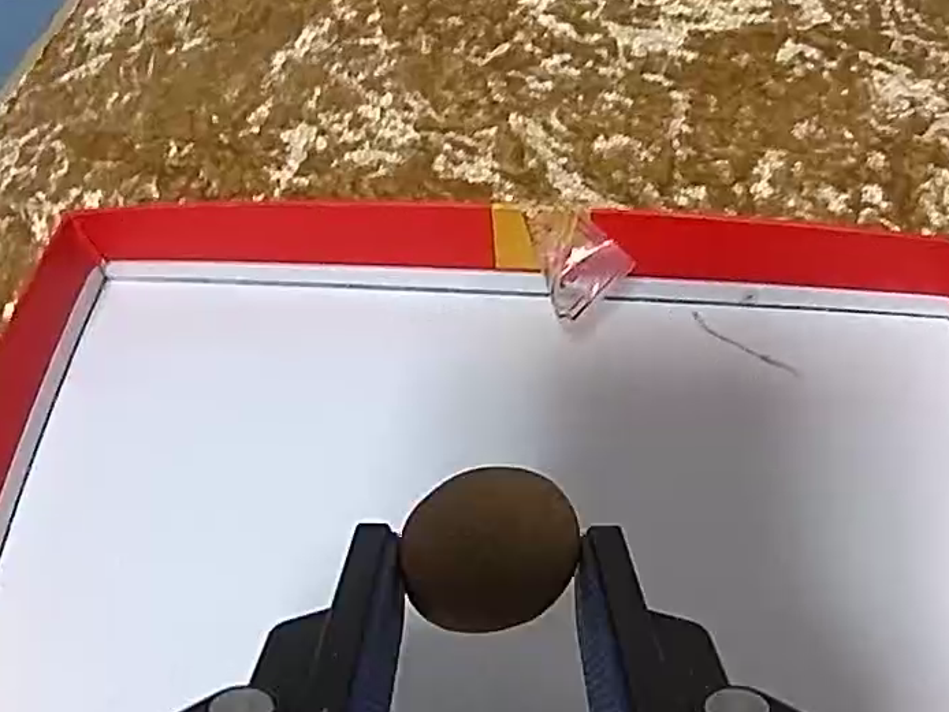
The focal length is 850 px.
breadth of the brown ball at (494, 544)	25 mm.
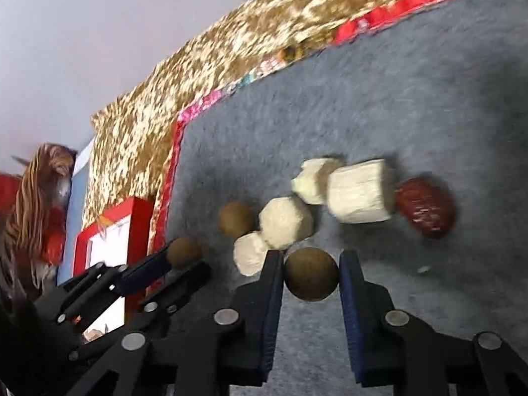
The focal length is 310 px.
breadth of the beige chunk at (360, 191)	29 mm.
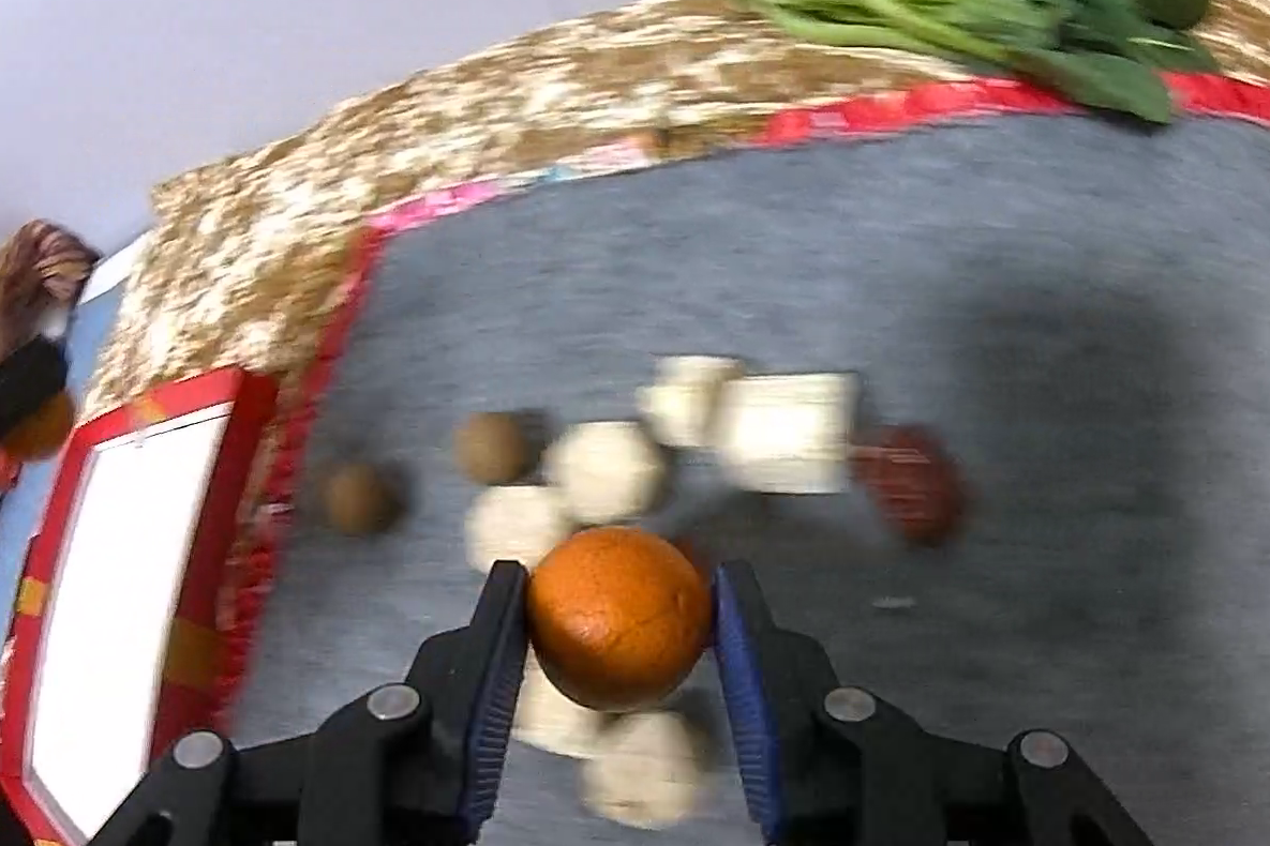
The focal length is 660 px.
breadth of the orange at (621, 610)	30 mm.
